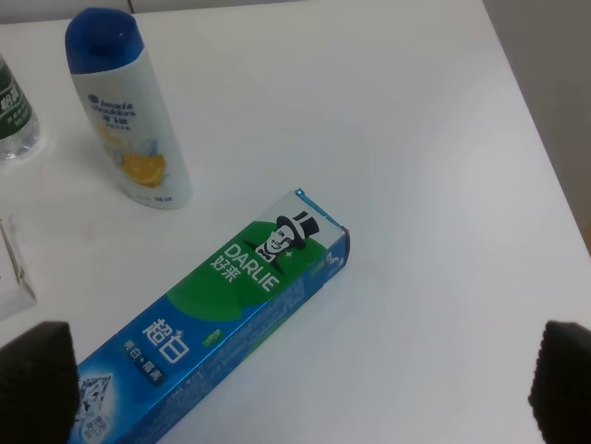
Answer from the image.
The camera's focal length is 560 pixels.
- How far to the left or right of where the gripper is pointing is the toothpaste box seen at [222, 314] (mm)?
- 45 mm to the left.
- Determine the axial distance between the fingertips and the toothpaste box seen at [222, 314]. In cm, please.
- 21.8 cm.
